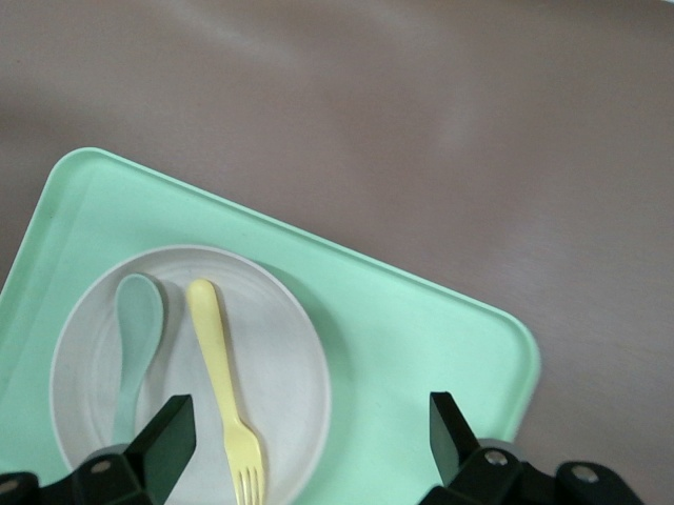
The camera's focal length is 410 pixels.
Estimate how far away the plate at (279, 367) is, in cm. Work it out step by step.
Real size ≈ 19.1 cm
Opposite edges: (51, 375), (328, 375)
Size in pixels = 328 − 51 = 277 px
Depth = focal length × real size / size in pixels = 410 × 19.1 / 277 = 28.3 cm
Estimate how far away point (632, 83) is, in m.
0.27
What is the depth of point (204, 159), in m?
0.30
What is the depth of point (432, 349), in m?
0.28
